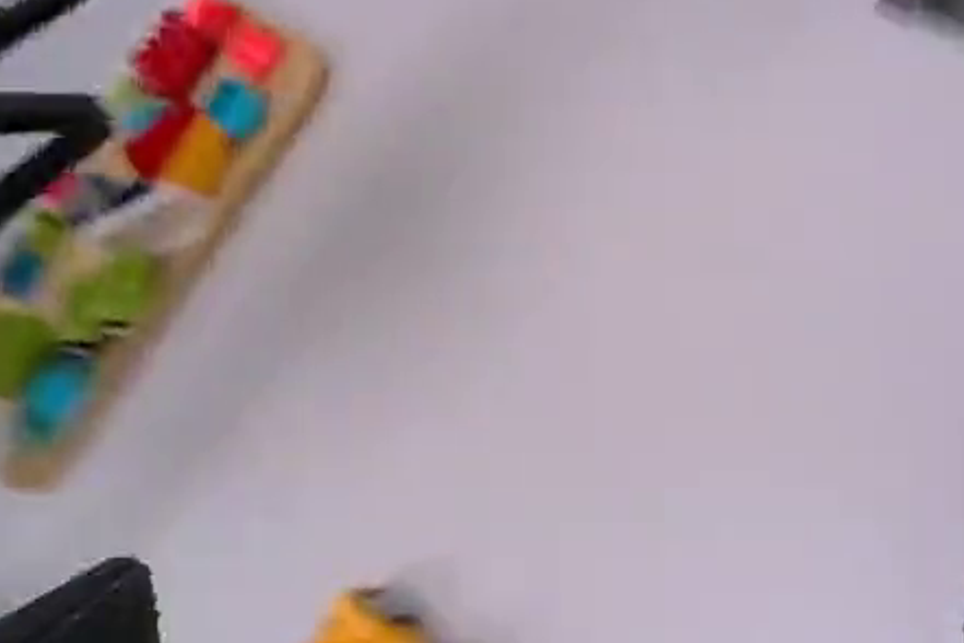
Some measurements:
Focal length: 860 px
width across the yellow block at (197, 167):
3.7 cm
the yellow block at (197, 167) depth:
61.0 cm
